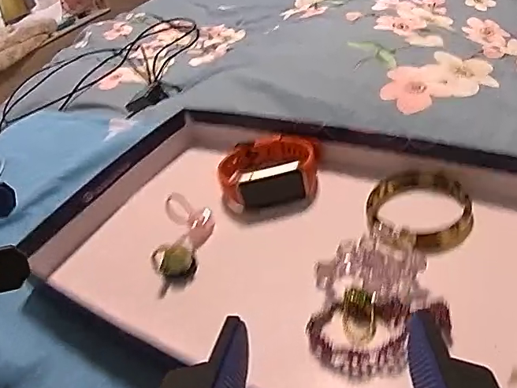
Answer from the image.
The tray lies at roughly 23 centimetres from the camera.
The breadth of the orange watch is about 6 centimetres.
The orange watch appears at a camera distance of 30 centimetres.
